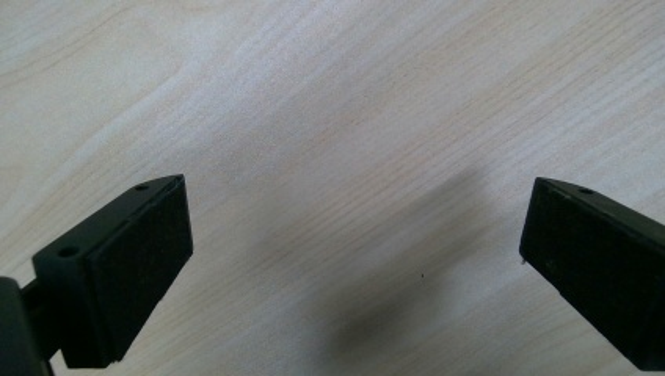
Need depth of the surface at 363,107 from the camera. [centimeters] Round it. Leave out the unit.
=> 11
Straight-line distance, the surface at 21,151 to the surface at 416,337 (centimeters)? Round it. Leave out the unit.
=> 16
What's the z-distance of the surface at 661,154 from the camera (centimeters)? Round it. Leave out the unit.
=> 11
